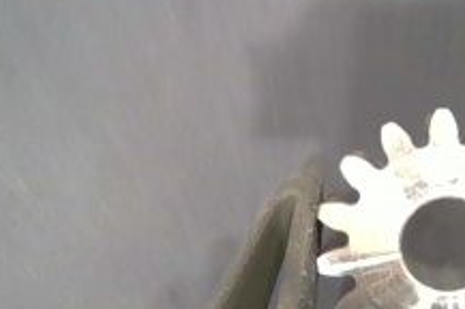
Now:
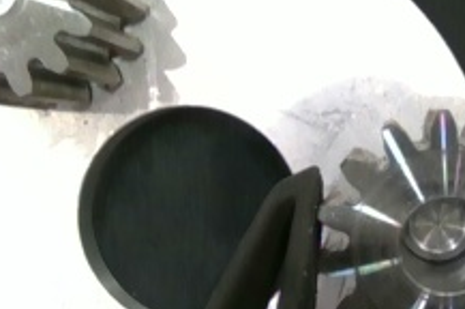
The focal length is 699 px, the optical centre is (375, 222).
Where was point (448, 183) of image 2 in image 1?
moved
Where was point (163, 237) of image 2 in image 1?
out of view
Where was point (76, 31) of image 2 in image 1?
out of view
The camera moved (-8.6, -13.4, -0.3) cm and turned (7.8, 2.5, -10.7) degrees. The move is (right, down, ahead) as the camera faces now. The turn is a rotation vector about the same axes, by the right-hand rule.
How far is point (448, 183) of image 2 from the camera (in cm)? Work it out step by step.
In image 1: it moved, so can't triangulate
Depth by eye ≈ 11.0 cm
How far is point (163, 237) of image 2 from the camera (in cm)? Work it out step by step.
In image 1: out of view, so can't triangulate
Depth by eye ≈ 16.5 cm
